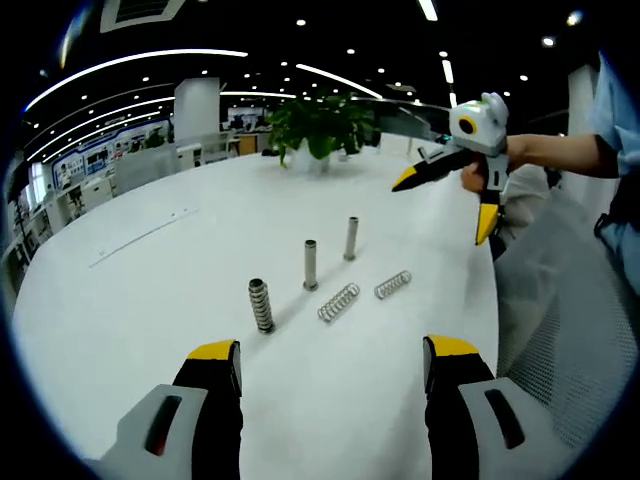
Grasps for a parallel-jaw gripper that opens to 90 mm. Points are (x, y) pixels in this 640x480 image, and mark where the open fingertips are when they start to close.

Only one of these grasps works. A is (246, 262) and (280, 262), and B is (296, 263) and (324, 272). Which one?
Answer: B

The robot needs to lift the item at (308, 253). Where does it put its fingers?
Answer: [[299, 266], [322, 267]]

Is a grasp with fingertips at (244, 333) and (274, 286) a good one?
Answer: Yes

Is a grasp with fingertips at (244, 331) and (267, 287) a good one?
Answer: Yes

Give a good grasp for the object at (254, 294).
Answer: [[241, 308], [283, 309]]

